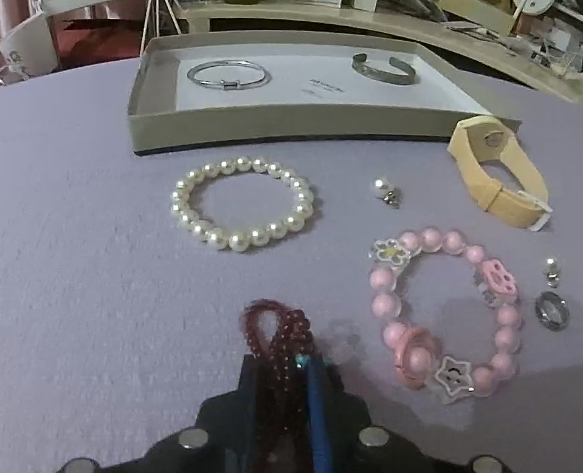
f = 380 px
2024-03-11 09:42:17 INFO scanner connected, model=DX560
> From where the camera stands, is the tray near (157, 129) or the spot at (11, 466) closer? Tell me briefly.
The spot at (11, 466) is the nearer one.
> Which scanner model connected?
The scanner model that connected is DX560.
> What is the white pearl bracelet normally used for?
Wearing on the wrist as jewellery
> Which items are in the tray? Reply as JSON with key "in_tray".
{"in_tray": ["thin silver bangle", "open silver cuff bracelet"]}
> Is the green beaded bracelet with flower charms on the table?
The beaded bracelet with flower charms is on the table, but it is pink, not green.
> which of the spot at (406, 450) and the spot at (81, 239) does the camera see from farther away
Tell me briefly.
The spot at (81, 239) is more distant.
